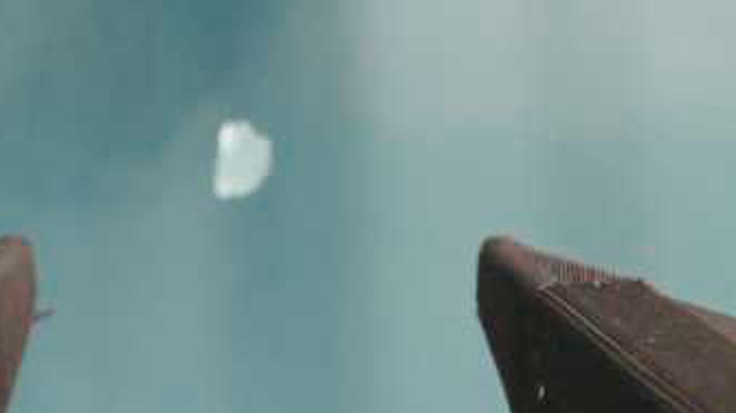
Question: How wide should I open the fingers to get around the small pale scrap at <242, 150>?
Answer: Roughly 0.5 inches.

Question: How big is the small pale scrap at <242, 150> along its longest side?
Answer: It's about 0.7 inches long.

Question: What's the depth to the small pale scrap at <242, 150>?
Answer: Maybe 12.6 inches.

